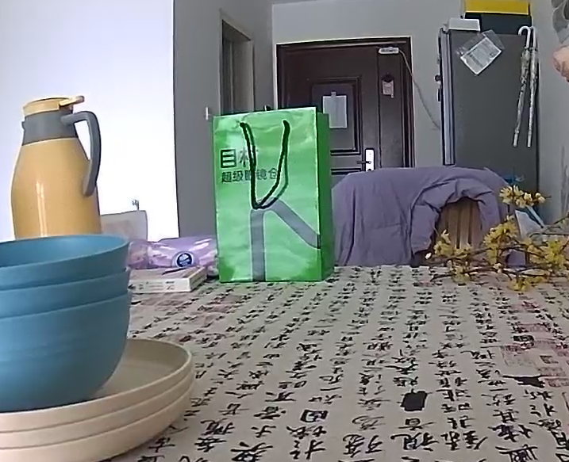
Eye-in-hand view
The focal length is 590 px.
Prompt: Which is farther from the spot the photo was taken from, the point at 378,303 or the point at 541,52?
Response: the point at 541,52

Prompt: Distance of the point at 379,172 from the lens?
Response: 1.65 m

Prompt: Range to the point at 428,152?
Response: 5.23 m

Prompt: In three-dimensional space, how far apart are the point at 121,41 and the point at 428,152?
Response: 2.99 m

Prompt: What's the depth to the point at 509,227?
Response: 0.83 m

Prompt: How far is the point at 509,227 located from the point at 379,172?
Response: 0.83 m

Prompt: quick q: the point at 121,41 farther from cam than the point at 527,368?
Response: yes

